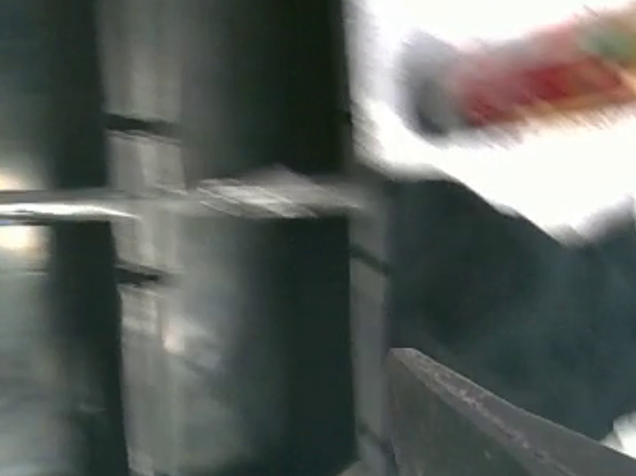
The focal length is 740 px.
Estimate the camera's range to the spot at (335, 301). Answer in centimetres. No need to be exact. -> 38
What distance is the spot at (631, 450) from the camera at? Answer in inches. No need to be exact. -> 25
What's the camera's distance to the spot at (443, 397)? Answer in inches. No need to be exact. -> 5
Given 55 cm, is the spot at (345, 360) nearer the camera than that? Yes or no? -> Yes.
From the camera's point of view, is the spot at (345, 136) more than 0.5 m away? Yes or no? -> No.
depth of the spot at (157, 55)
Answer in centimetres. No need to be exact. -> 31
